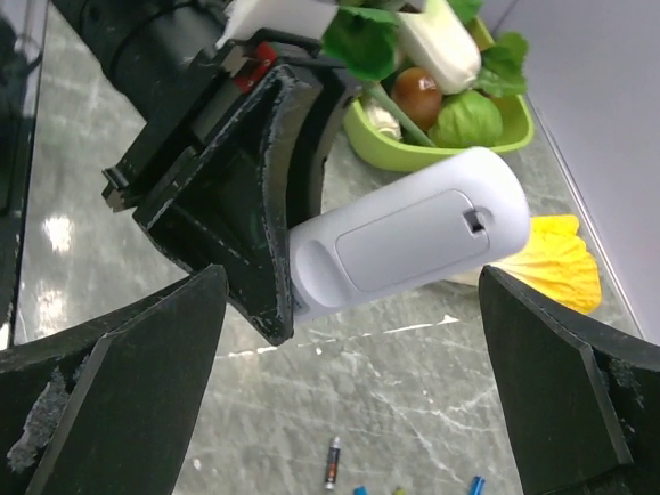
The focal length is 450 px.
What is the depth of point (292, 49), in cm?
17.4
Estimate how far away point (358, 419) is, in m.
0.434
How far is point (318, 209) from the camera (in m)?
0.223
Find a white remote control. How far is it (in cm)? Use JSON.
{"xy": [453, 217], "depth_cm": 17.0}
